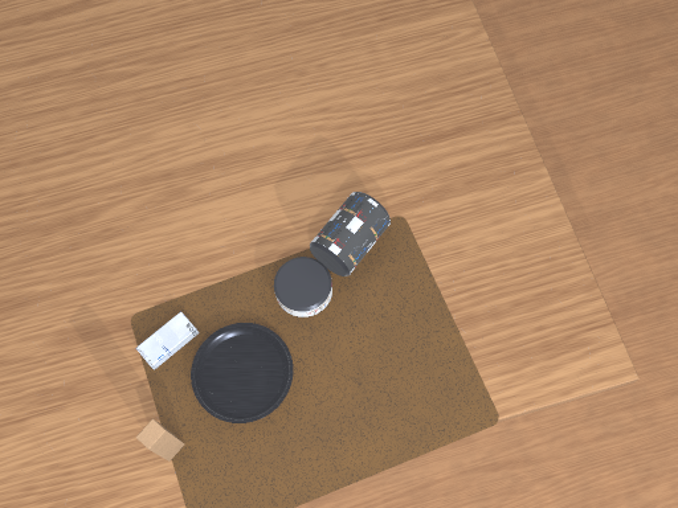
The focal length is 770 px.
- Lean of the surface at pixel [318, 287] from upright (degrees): 90°
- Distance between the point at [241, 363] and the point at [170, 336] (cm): 11 centimeters
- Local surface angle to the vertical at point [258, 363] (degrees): 90°
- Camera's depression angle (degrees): 67°
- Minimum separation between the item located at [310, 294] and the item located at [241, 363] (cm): 4 centimeters
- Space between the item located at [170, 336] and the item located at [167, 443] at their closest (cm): 10 centimeters
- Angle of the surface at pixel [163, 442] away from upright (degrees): 1°
